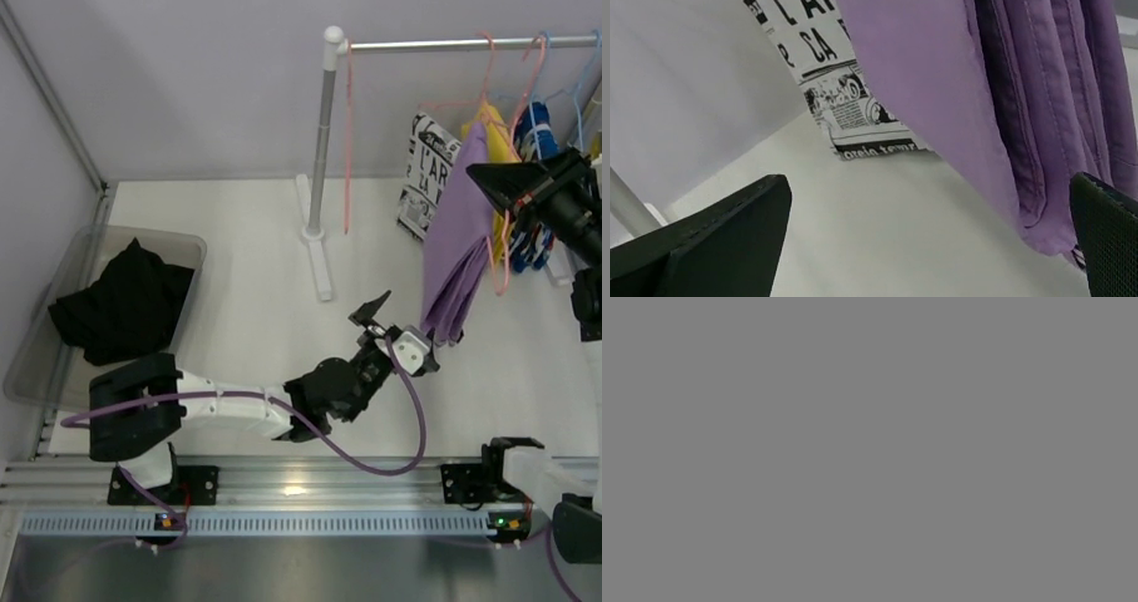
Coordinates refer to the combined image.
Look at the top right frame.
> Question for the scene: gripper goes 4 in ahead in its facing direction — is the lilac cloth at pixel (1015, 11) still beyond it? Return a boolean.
False
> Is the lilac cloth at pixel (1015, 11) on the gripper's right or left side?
Right.
